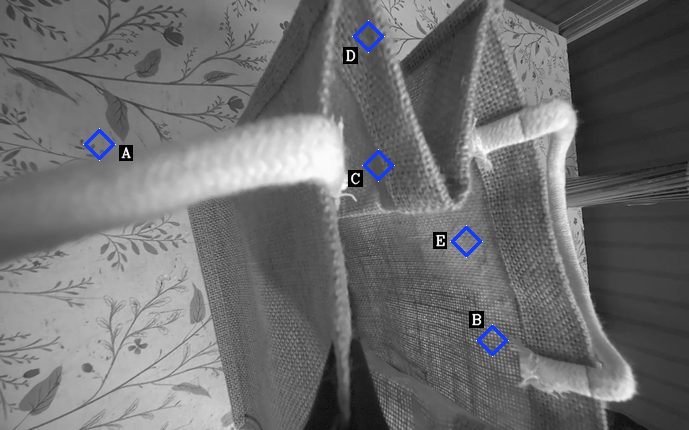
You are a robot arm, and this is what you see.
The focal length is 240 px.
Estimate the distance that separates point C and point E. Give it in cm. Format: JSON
{"estimate_cm": 9.2}
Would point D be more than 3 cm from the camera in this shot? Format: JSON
{"estimate": true}
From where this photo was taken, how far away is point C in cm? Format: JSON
{"estimate_cm": 9.4}
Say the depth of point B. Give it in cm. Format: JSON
{"estimate_cm": 14.8}
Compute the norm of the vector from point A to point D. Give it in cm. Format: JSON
{"estimate_cm": 25.3}
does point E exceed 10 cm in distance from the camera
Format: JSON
{"estimate": true}
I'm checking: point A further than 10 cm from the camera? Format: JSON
{"estimate": true}
